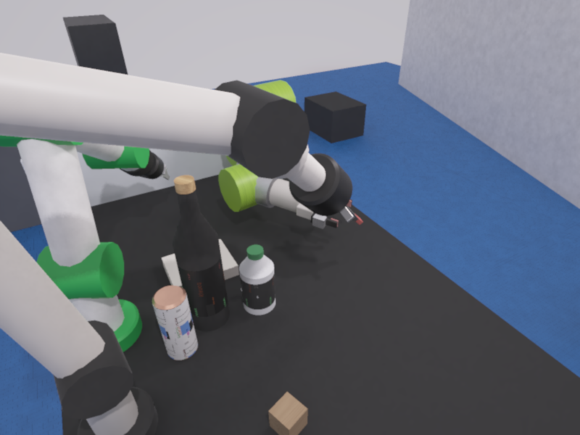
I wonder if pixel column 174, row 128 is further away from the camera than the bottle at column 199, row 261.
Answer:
no
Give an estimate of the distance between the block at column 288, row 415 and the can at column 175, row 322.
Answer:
8.8 inches
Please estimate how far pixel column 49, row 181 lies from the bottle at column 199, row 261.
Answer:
9.5 inches
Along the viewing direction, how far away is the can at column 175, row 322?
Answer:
24.1 inches
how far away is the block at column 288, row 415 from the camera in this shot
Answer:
21.4 inches
